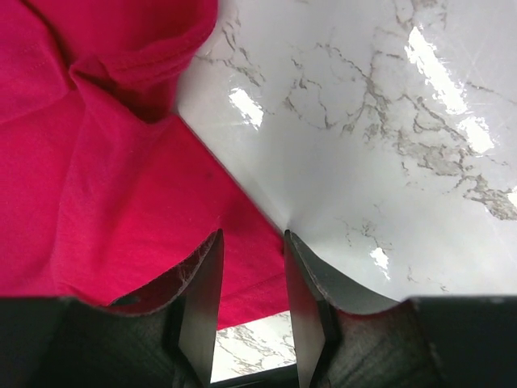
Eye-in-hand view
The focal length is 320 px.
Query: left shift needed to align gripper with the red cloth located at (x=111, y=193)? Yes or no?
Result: yes
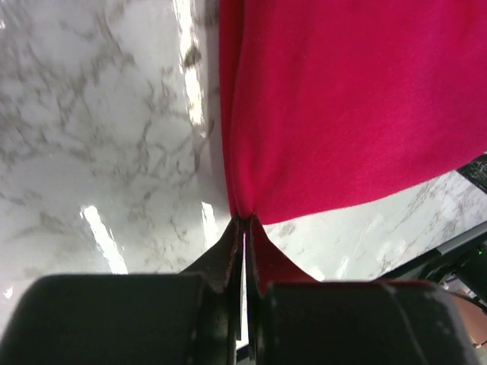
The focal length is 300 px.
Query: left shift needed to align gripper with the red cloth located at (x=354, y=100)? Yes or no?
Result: no
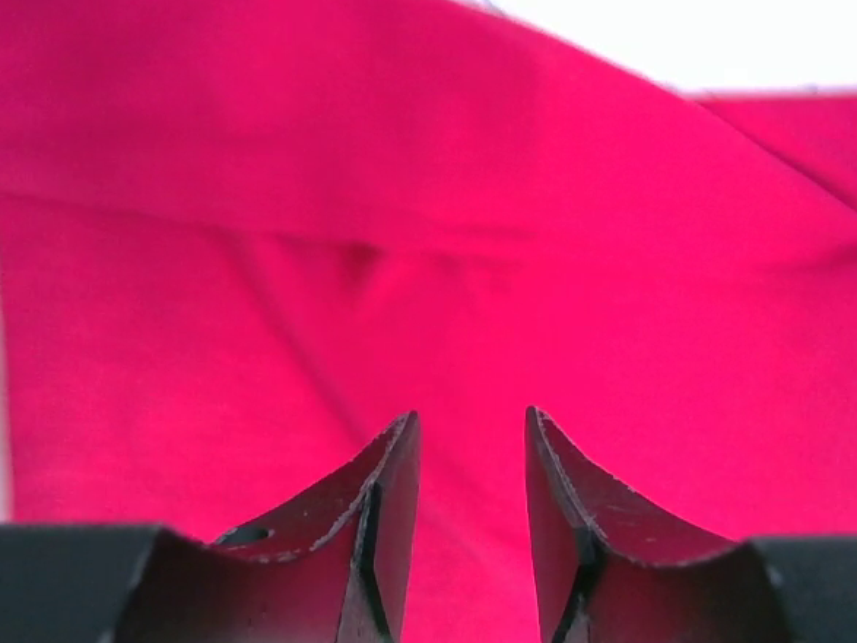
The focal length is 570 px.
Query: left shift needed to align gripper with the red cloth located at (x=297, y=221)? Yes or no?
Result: yes
